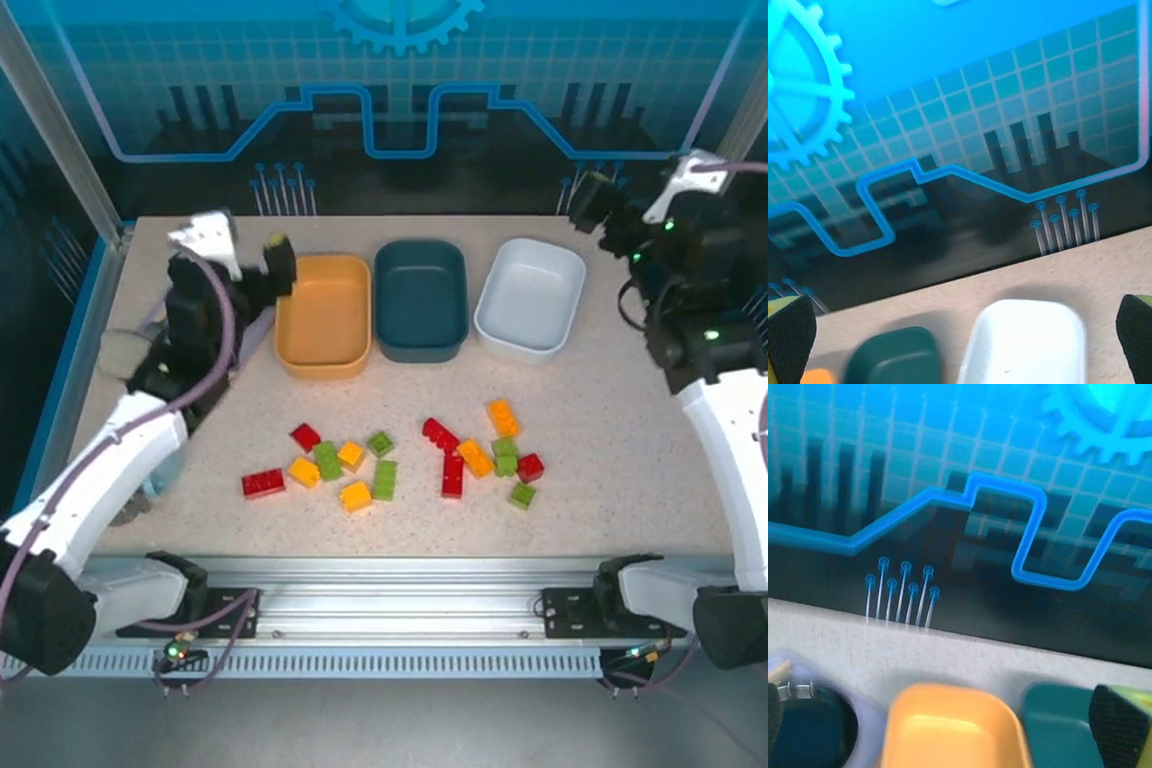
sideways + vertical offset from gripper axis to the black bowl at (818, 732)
Left: 0.144 m, down: 0.275 m
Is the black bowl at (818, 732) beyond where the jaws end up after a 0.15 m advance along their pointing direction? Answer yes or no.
Yes
